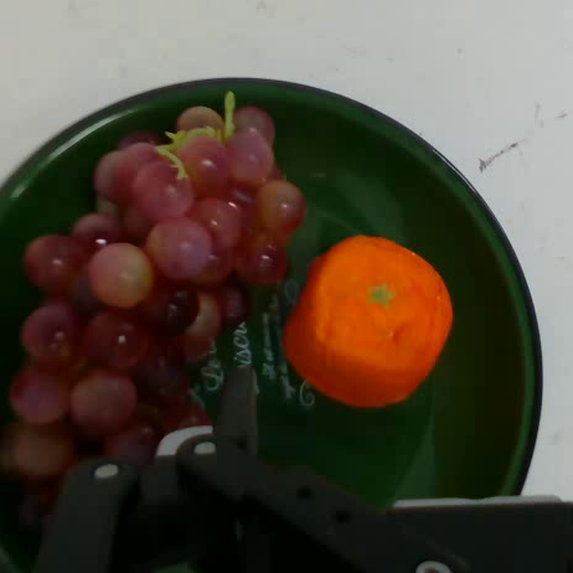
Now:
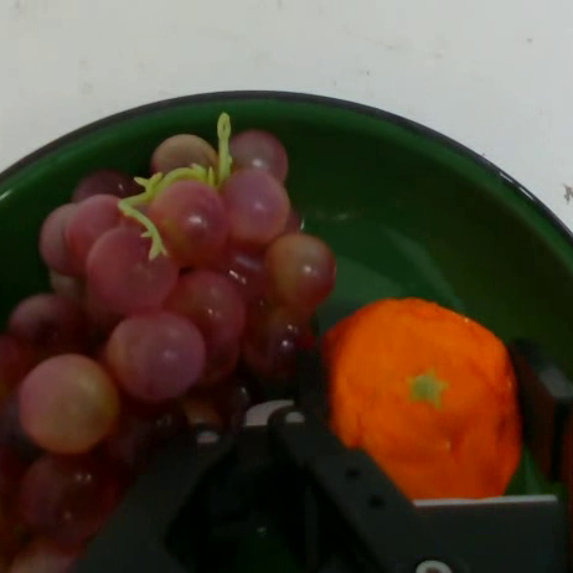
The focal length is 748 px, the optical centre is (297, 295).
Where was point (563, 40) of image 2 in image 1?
[486, 51]
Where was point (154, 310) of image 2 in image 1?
[179, 218]
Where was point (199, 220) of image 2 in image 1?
[210, 163]
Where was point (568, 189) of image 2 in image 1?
[482, 162]
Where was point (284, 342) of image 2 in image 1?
[265, 257]
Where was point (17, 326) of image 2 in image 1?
[78, 234]
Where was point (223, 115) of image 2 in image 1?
[230, 93]
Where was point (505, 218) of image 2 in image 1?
[429, 178]
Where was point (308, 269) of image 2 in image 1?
[285, 206]
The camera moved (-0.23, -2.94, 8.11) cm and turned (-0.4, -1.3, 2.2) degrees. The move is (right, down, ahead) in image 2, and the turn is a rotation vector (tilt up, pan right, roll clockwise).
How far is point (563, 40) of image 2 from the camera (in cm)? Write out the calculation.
In image 1: (486, 51)
Lens distortion: small
Corrected for the turn = (486, 51) rotated by (0.4, 1.3, -2.2) degrees = (495, 36)
Shift in x = 495 - 563 = -68 px
Pixels from centre = 495 - 297 = 198 px
Depth = (focal length * move right - pixels from centre * move ahead) / shift = (748 * (-0.23) - 198 * 8.11) / (-68) = (-172.04 - 1605.78) / (-68) = -1777.82 / (-68) = 26.1 cm
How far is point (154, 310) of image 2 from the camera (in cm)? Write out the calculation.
In image 1: (179, 218)
Lens distortion: small
Corrected for the turn = (179, 218) rotated by (0.4, 1.3, -2.2) degrees = (193, 217)
Shift in y = 217 - 310 = -93 px
Pixels from centre = 217 - 295 = -78 px
Depth = (focal length * move down - pixels from centre * move ahead) / shift = (748 * (-2.94) - (-78) * 8.11) / (-93) = (-2199.12 - (-632.58)) / (-93) = -1566.54 / (-93) = 16.8 cm
